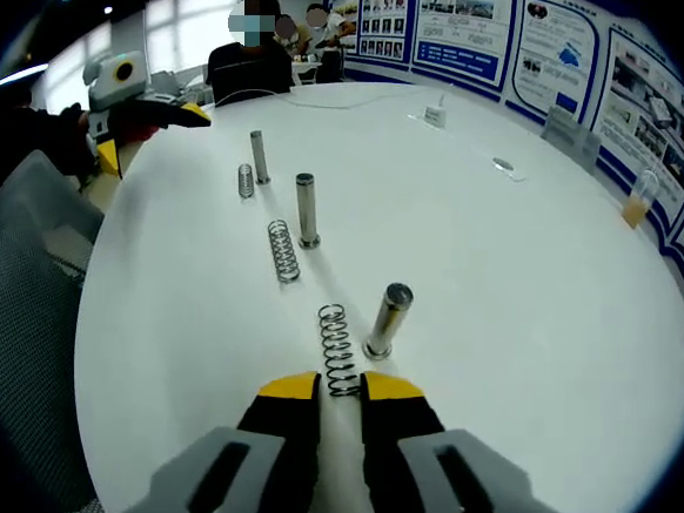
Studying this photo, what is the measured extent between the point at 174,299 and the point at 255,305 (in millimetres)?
66

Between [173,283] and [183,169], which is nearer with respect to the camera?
[173,283]

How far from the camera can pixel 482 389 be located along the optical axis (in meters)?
0.116

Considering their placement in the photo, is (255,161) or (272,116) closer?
(255,161)

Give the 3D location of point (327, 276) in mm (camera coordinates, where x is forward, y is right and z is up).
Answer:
(169, -10, -14)

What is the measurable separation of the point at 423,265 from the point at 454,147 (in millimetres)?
283

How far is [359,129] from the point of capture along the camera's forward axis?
14.48 inches

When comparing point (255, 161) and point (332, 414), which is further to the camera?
point (255, 161)

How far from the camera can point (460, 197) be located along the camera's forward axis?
24.6 centimetres

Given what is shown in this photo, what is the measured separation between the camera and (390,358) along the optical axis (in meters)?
0.131

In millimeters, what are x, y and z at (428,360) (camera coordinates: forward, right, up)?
(130, 51, -61)

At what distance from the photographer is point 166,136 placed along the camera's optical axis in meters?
0.403

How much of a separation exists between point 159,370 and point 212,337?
46 mm

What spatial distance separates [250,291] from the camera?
0.158m

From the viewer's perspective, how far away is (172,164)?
295 mm

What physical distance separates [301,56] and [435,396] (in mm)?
2663

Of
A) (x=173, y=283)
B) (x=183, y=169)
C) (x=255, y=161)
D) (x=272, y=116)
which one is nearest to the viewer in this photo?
(x=173, y=283)

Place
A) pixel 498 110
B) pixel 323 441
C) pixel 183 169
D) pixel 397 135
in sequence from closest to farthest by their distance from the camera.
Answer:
1. pixel 323 441
2. pixel 183 169
3. pixel 397 135
4. pixel 498 110

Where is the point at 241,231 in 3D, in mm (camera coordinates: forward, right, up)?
(197, -85, 21)

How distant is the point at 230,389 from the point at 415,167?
11.64 inches

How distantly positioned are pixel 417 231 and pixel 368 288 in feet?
0.244

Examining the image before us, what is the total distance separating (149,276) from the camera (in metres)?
0.160

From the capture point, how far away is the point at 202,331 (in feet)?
0.444
